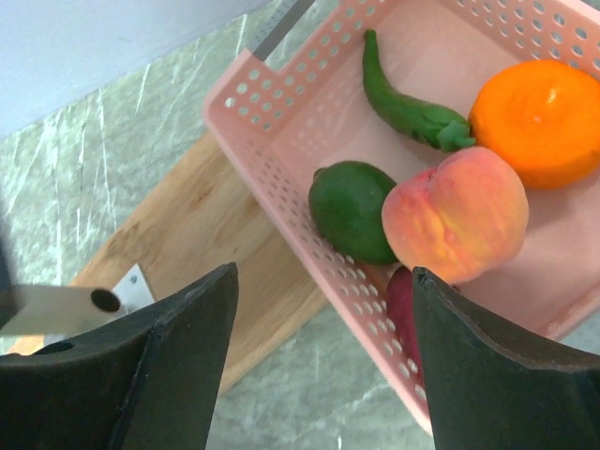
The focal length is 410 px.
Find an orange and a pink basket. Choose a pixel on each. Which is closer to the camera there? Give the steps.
Orange: at (545, 110), depth ≈ 23.4 cm
Pink basket: at (293, 121), depth ≈ 37.7 cm
Comparison: 23.4 < 37.7
Answer: orange
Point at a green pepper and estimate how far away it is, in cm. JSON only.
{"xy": [420, 119], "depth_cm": 26.5}
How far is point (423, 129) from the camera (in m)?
0.262
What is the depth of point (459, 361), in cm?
8.9
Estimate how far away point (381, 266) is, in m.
0.299
